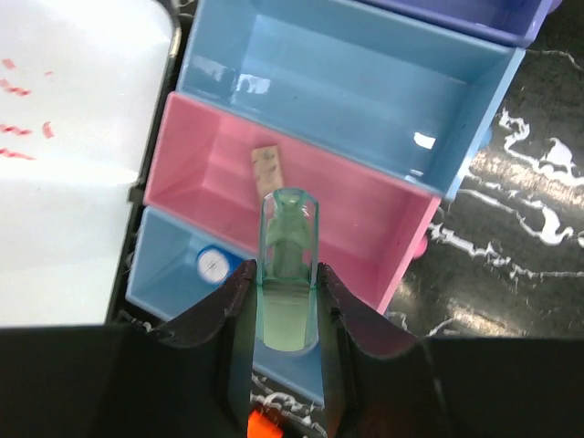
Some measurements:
From the camera, how far is the spot at pixel (333,162) (inches)? -> about 10.3 inches
For my depth test, please say which of the spot at pixel (297,52) and the spot at pixel (198,91) is the farther object. -> the spot at pixel (297,52)
Seen from the camera, which is farther off, the spot at pixel (505,252) or the spot at pixel (350,308)? -> the spot at pixel (505,252)
Is distance camera to the spot at pixel (519,161) smaller than 22 inches? Return a boolean. -> true
how far away is the spot at pixel (526,181) from the camera in this shot
Report lengths in inches. -> about 9.2 inches
